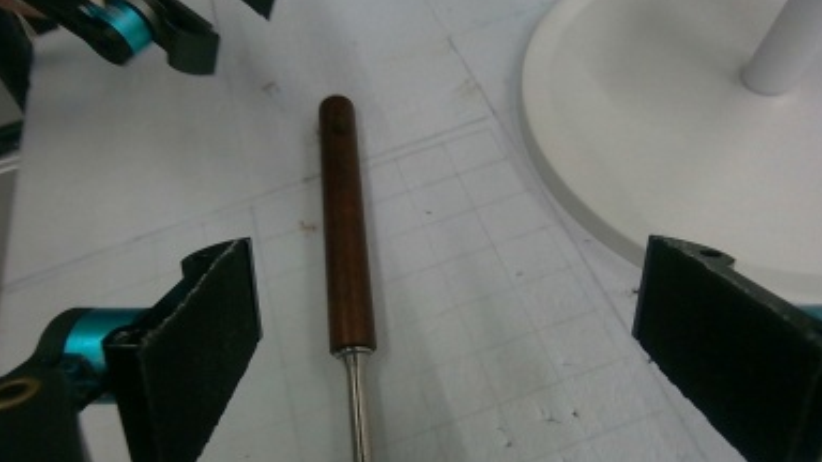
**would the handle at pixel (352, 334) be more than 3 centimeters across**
No

